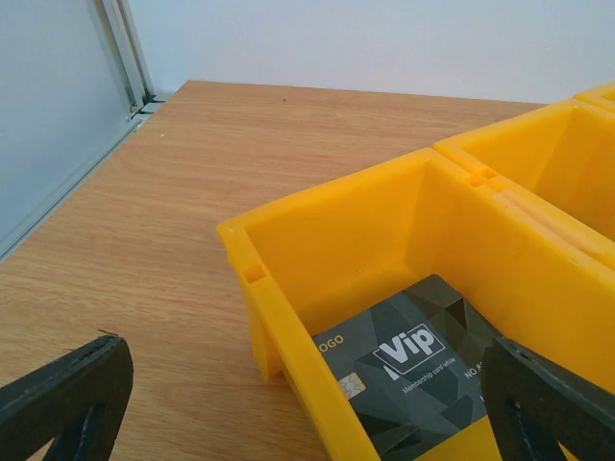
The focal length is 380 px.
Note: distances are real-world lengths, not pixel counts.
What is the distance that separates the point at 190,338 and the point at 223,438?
0.183 ft

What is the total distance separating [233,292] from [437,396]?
12.5 centimetres

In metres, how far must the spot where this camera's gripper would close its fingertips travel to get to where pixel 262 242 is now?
0.072

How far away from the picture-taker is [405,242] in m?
0.214

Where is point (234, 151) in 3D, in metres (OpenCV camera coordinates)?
(-0.063, -0.069, 0.339)

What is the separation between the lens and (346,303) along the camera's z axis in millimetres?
210

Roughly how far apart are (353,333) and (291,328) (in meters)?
0.062

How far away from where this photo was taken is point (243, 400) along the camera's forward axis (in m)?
0.178

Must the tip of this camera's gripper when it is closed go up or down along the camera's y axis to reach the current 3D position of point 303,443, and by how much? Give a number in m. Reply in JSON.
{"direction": "down", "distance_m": 0.061}

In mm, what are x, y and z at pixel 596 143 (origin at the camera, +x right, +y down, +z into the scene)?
(176, -51, 225)

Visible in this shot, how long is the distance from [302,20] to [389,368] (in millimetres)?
364

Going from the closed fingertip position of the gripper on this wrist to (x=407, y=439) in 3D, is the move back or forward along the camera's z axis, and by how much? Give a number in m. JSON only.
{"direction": "forward", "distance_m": 0.044}

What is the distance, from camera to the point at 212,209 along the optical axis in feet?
0.917

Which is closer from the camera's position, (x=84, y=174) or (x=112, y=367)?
(x=112, y=367)

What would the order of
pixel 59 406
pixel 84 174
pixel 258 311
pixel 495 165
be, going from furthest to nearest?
pixel 84 174 → pixel 495 165 → pixel 258 311 → pixel 59 406

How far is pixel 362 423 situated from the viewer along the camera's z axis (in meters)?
0.143

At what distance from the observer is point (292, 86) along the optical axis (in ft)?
1.445

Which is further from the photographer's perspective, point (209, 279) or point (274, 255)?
point (209, 279)

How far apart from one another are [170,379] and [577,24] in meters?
0.450

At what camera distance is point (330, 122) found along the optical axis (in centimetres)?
37.6

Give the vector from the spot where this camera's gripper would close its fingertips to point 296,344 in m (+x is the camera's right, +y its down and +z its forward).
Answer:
(-0.003, 0.001, 0.018)

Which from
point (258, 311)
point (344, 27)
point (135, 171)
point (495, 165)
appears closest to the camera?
point (258, 311)

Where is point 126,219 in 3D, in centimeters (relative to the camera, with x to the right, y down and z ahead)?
(-13.0, -0.6, 27.4)

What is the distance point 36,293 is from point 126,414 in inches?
4.15

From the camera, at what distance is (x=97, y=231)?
26.5 cm

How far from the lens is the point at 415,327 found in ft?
0.567

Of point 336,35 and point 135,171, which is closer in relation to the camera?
point 135,171
